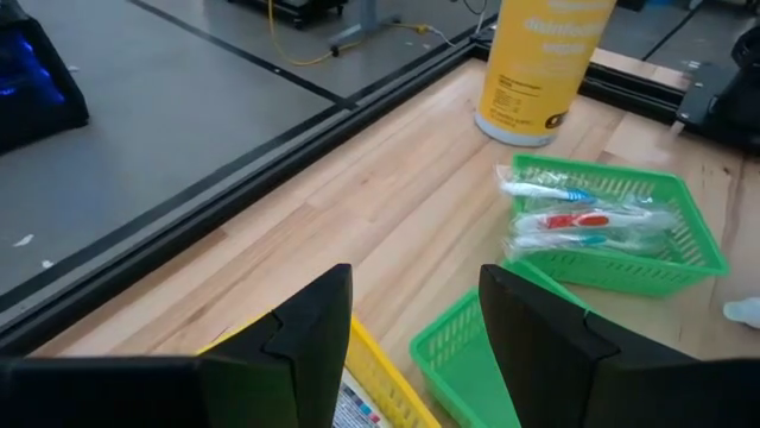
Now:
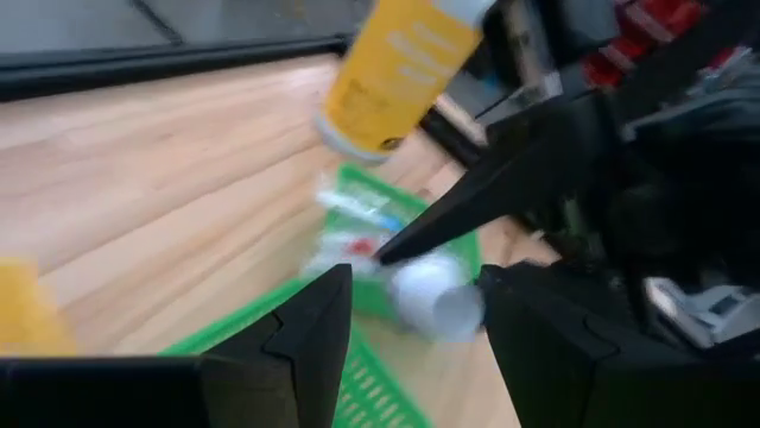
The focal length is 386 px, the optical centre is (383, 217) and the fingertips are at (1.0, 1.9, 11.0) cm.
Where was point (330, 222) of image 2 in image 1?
[519, 209]
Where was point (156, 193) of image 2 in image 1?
[372, 225]
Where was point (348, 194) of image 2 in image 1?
[528, 179]
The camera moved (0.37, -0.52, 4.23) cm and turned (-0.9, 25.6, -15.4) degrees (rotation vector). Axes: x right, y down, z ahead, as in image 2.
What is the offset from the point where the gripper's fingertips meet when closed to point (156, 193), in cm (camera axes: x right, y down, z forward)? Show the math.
Match in image 1: (372, 225)
Lens distortion: small, but the point shifts too little to triangulate reliably
Depth by eye ≈ 29.0 cm
Right of the camera = (x − centre x) × depth / focal length = (156 − 383) × 29.0 / 386 = -17.1 cm
Down from the camera = (y − centre y) × depth / focal length = (193 − 217) × 29.0 / 386 = -1.8 cm
Offset = (right, down, depth) − fingertips = (-17.1, -1.8, 29.0) − (1.0, 1.9, 11.0) = (-18.1, -3.7, 18.0) cm
Between the fingers? no
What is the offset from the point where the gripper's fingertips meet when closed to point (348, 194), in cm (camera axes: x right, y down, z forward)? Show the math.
Match in image 1: (528, 179)
Lens distortion: small
Without the rotation = (528, 179) rotated by (0.9, -25.6, 15.4) degrees = (356, 190)
Parallax in x = 356 − 348 = 8 px, too small to triangulate
Depth by eye ≈ 31.3 cm
Right of the camera = (x − centre x) × depth / focal length = (348 − 383) × 31.3 / 386 = -2.8 cm
Down from the camera = (y − centre y) × depth / focal length = (194 − 217) × 31.3 / 386 = -1.9 cm
Offset = (right, down, depth) − fingertips = (-2.8, -1.9, 31.3) − (1.0, 1.9, 11.0) = (-3.8, -3.8, 20.3) cm
Between the fingers? no
